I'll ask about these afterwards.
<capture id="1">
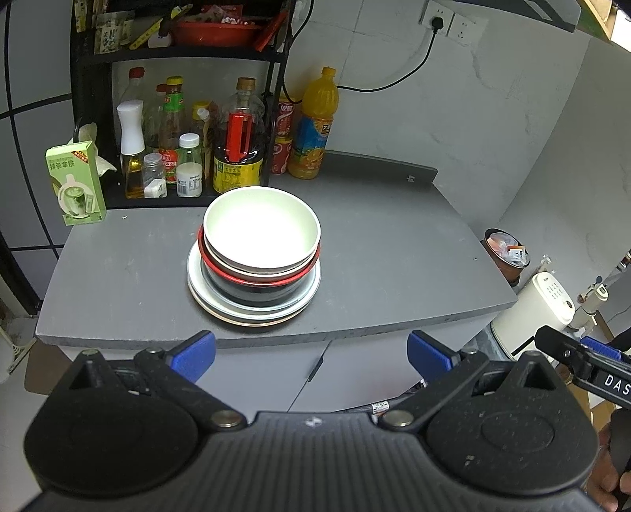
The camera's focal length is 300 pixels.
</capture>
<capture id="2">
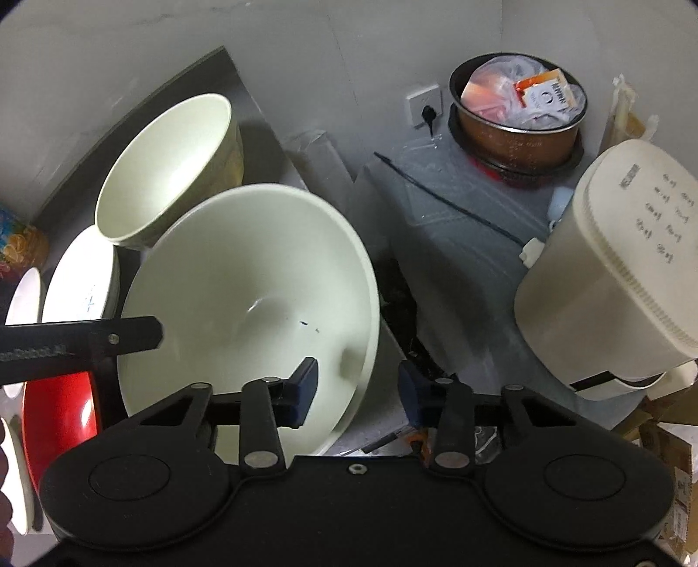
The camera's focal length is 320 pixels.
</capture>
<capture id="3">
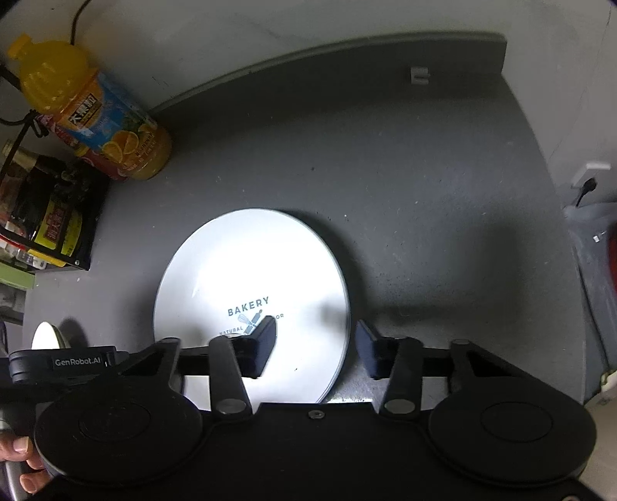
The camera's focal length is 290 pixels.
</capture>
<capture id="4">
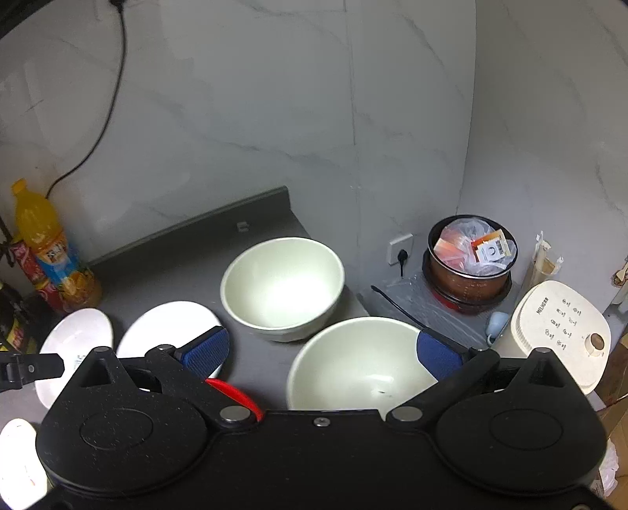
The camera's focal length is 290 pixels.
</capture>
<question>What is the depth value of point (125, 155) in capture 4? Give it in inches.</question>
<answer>Around 15.3 inches.</answer>
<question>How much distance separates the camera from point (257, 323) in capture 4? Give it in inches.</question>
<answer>Around 14.6 inches.</answer>
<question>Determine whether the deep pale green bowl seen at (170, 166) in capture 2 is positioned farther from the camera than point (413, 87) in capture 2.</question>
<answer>No</answer>
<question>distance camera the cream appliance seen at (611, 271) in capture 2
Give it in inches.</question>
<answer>It's roughly 7.0 inches from the lens.</answer>
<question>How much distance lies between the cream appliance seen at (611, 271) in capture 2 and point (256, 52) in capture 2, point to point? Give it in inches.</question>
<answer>Around 20.1 inches.</answer>
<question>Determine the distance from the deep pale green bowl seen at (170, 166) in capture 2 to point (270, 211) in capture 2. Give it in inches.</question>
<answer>Roughly 7.6 inches in a straight line.</answer>
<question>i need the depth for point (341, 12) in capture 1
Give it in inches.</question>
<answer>That's 18.5 inches.</answer>
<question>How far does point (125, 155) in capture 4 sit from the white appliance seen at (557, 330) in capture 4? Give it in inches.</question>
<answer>I get 28.8 inches.</answer>
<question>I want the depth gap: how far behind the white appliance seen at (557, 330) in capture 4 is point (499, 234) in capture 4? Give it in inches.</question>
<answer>Depth difference is 10.4 inches.</answer>
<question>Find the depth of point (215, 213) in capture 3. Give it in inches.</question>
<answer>10.8 inches or so.</answer>
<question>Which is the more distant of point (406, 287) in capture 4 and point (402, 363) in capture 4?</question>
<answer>Point (406, 287) in capture 4, I'd say.</answer>
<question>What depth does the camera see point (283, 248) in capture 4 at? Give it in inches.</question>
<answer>Roughly 15.8 inches from the viewpoint.</answer>
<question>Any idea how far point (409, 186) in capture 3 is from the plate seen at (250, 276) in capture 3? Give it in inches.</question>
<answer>Close to 5.9 inches.</answer>
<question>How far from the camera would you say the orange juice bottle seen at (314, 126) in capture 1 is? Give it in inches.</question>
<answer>That's 23.7 inches.</answer>
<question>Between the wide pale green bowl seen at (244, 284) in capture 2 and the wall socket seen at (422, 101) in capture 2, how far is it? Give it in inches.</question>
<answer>They're about 23.3 inches apart.</answer>
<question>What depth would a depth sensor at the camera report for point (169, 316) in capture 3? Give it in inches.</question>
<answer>I'd estimate 8.9 inches.</answer>
